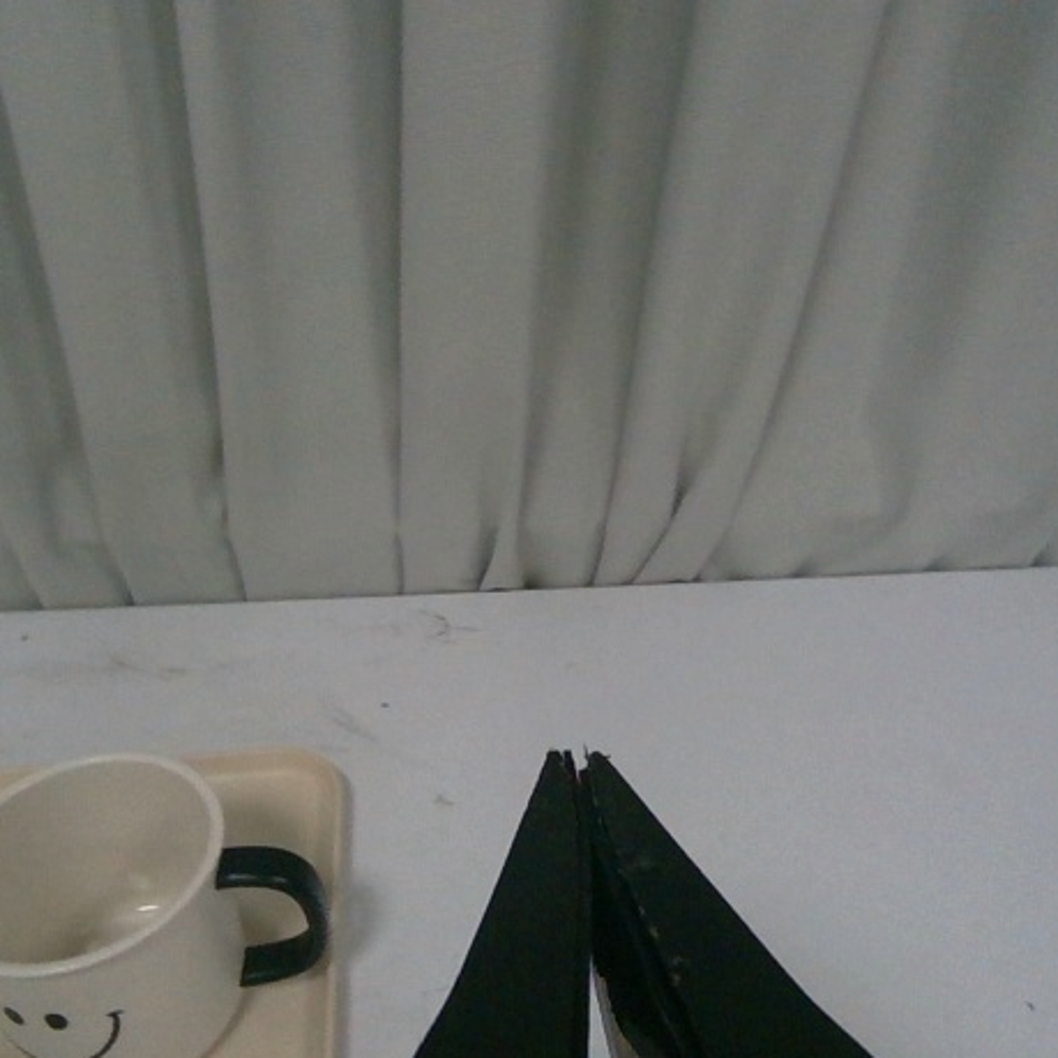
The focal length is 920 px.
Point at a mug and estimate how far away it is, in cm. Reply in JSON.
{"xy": [77, 900], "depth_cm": 37.0}
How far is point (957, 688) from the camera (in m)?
0.503
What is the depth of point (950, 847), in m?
0.412
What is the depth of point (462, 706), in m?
0.497
